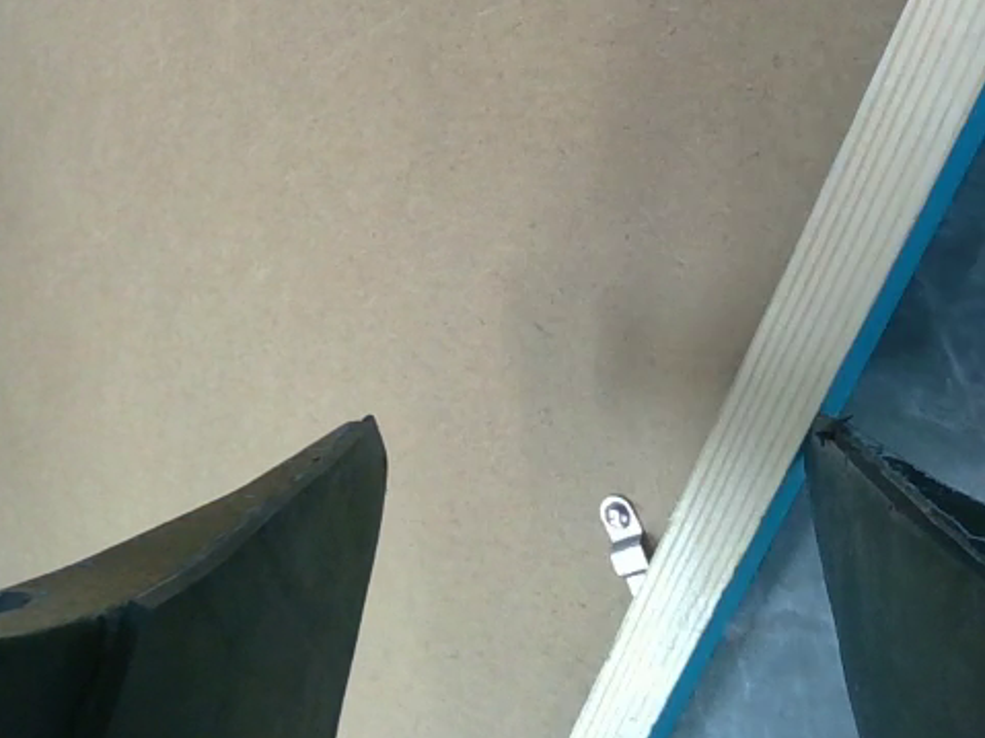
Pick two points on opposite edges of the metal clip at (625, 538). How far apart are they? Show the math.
True size ~ 2.1 cm
Edge pixels: (617, 496), (637, 591)
Size in pixels = sqrt((637 - 617)**2 + (591 - 496)**2) = 97 px
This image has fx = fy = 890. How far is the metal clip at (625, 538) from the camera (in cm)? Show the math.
Depth = focal length * true size / size in pixels = 890 * 2.1 / 97 = 19.3 cm
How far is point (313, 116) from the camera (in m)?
0.222
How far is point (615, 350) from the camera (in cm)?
18.6
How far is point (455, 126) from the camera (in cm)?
19.9
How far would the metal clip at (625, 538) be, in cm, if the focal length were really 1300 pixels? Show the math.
Depth = focal length * true size / size in pixels = 1300 * 2.1 / 97 = 28.1 cm
